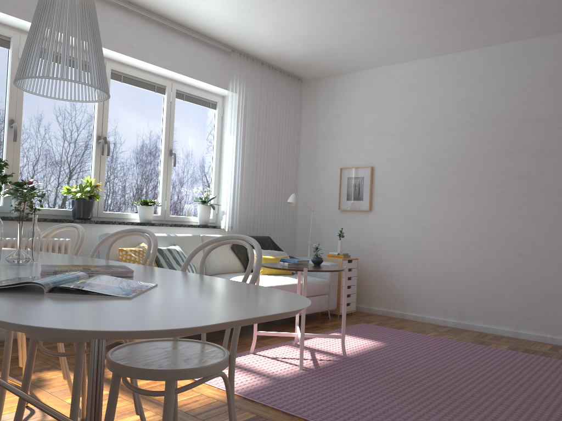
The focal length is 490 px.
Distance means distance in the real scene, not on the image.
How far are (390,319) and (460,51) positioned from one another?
2.97 meters

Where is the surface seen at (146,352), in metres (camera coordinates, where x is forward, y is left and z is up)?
(1.65, 0.46, -0.45)

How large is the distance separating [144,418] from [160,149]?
11.2 ft

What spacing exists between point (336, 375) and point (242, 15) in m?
3.30

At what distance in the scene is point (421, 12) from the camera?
430 cm

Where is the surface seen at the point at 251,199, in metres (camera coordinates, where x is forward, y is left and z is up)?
(5.65, 0.34, 0.23)

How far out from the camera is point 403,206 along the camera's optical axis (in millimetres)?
5490

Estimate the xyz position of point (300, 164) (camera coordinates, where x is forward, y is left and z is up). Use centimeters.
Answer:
(644, -26, 72)

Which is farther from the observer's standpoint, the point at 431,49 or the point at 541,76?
the point at 431,49

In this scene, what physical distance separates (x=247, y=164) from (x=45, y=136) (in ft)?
7.15

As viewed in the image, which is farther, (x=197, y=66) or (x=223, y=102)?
(x=223, y=102)

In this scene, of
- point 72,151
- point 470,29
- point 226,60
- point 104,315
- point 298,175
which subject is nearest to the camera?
point 104,315

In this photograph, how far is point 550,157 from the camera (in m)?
4.57

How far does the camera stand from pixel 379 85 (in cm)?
575

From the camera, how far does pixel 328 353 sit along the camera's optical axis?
3711 millimetres

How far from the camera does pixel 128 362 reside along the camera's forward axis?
1.52m

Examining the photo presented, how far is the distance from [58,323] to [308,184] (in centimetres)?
559

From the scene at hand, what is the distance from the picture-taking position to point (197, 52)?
16.6 feet

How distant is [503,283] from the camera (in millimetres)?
4792

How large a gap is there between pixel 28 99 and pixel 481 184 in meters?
4.28

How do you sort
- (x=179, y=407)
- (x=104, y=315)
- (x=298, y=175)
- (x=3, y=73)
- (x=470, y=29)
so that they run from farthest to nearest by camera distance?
1. (x=298, y=175)
2. (x=470, y=29)
3. (x=3, y=73)
4. (x=179, y=407)
5. (x=104, y=315)

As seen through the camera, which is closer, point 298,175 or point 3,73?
point 3,73

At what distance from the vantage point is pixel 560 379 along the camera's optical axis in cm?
331
